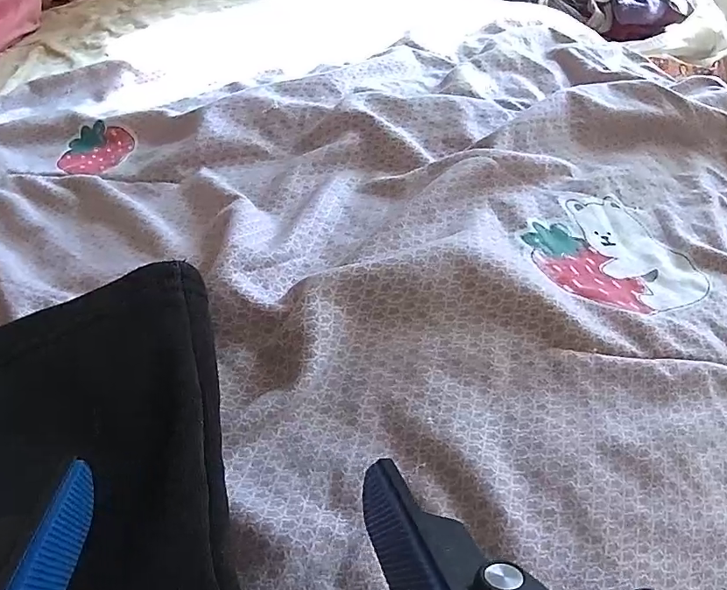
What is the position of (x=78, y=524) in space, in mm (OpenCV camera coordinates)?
(-55, 46, 89)

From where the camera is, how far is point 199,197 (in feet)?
0.869

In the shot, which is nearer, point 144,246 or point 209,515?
point 209,515

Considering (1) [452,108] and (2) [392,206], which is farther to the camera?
(1) [452,108]

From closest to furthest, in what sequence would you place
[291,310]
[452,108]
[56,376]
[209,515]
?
[209,515] < [56,376] < [291,310] < [452,108]

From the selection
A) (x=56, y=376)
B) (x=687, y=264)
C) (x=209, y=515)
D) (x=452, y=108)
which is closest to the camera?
(x=209, y=515)

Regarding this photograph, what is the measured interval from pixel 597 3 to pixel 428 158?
1.250 meters

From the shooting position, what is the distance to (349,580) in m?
0.130

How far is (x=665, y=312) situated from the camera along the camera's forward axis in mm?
200

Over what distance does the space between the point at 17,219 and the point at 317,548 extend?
0.261 m

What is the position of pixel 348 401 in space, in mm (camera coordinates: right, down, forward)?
(-5, 34, 173)

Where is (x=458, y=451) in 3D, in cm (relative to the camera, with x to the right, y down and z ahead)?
(3.0, 4.6, 15.7)

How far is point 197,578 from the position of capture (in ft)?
0.379

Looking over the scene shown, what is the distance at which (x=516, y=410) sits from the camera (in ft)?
0.550

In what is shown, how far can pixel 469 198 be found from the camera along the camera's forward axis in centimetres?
25.2

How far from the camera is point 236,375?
0.180m

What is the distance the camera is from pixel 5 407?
151 millimetres

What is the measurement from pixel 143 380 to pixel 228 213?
4.19 inches

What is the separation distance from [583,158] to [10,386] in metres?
0.313

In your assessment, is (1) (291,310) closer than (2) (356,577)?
No

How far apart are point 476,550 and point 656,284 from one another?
18.3 centimetres

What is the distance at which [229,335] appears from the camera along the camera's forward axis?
7.50 inches

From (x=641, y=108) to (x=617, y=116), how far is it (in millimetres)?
26
